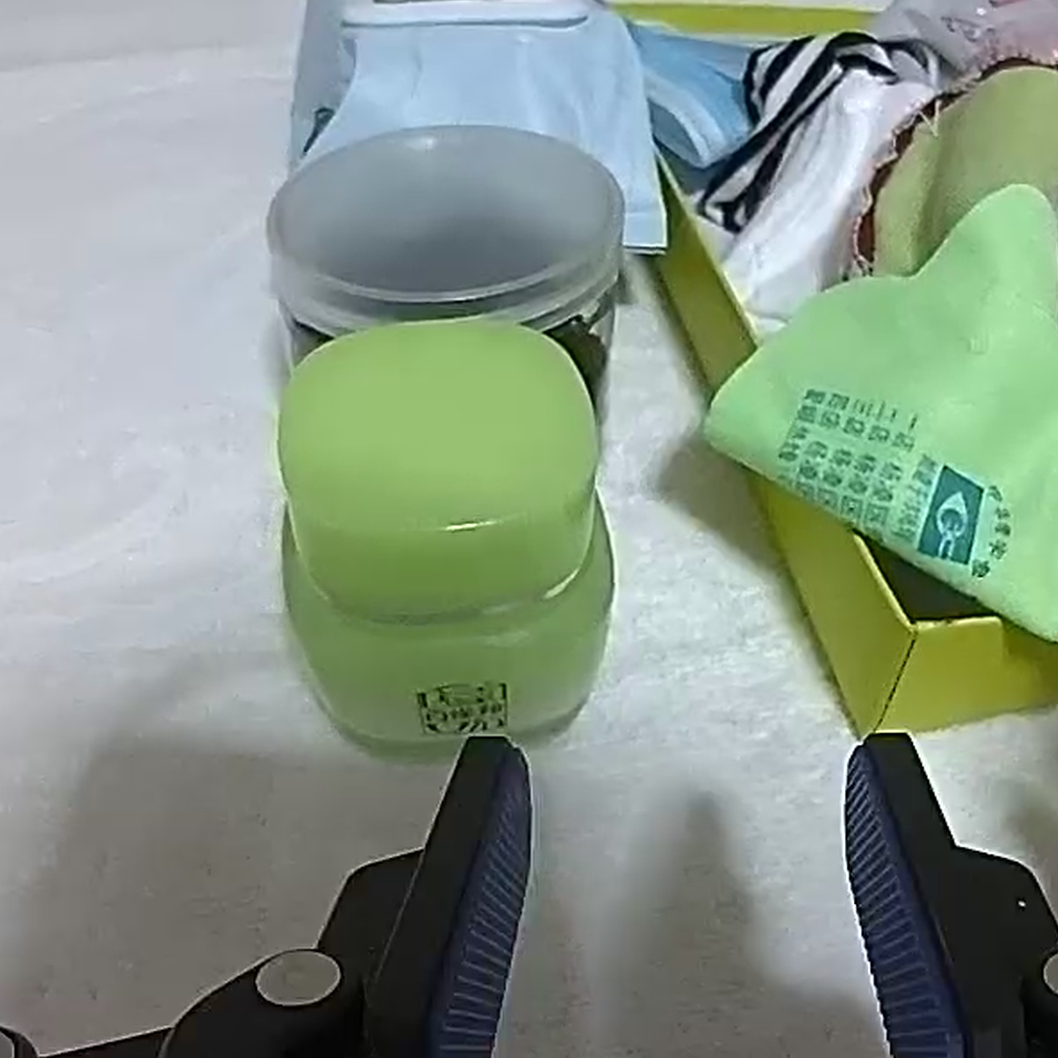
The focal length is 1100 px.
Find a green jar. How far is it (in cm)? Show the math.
Location: (449, 553)
Edge pixels: (285, 544), (602, 524)
Size in the image = sqrt((602 - 285)^2 + (544 - 524)^2) = 318 px
Real size: about 4.6 cm
Distance from the camera = focal length * real size / size in the image = 1100 * 4.6 / 318 = 15.9 cm
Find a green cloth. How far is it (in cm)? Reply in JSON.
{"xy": [1044, 472], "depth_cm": 18.8}
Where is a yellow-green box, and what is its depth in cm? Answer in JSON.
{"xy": [915, 658], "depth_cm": 17.5}
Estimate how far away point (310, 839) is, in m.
0.168
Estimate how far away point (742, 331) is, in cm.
22.8
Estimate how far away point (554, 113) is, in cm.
25.4
